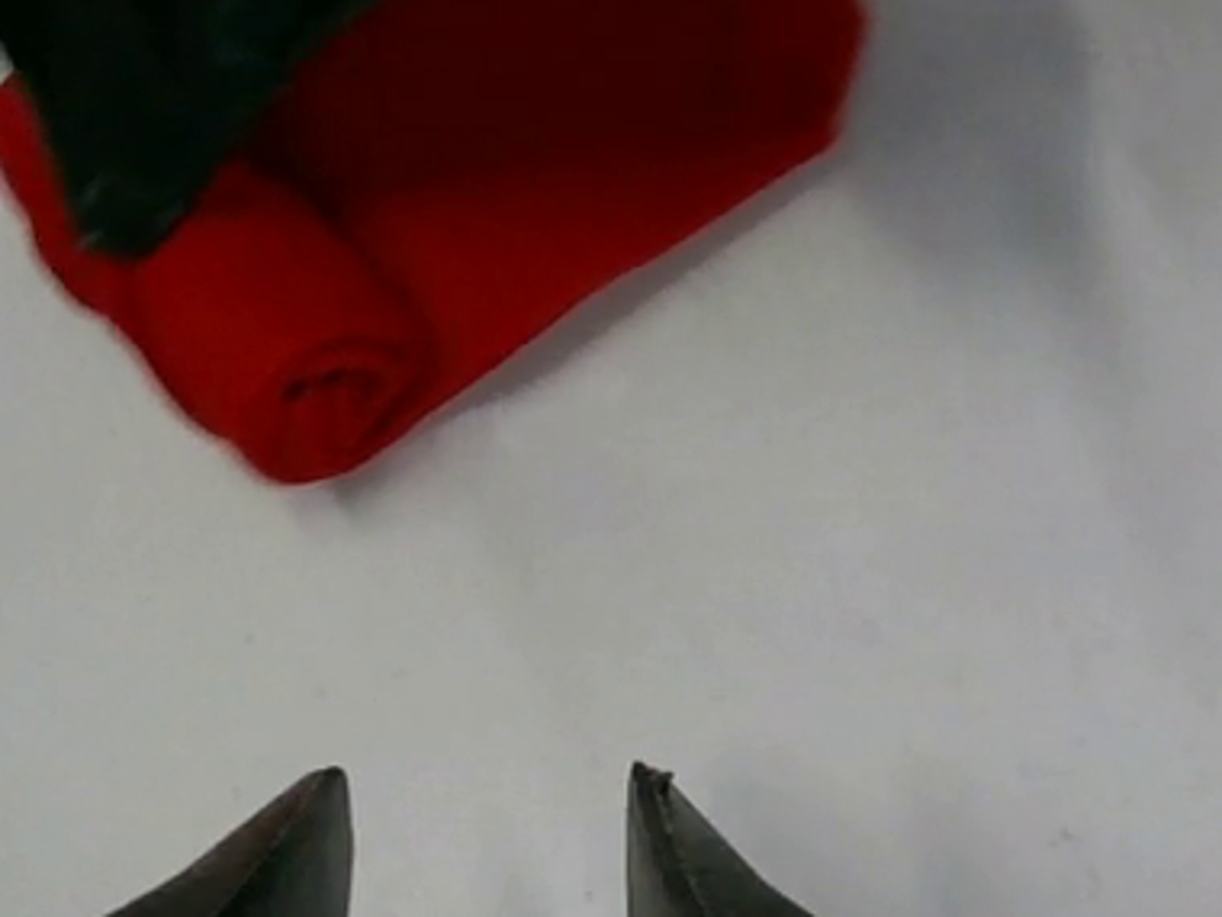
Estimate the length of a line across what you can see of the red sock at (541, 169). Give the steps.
True span ≈ 14.2 cm
Edge pixels: (85, 304), (850, 78)
Span in pixels = sqrt((850 - 85)^2 + (304 - 78)^2) = 798 px
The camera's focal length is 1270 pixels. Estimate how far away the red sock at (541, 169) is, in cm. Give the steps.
Depth = focal length * true span / span in pixels = 1270 * 14.2 / 798 = 22.6 cm
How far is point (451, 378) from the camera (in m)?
0.225
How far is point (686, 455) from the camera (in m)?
0.230
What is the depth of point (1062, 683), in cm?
21.8
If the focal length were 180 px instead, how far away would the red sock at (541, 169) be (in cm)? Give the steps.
Depth = focal length * true span / span in pixels = 180 * 14.2 / 798 = 3.2 cm
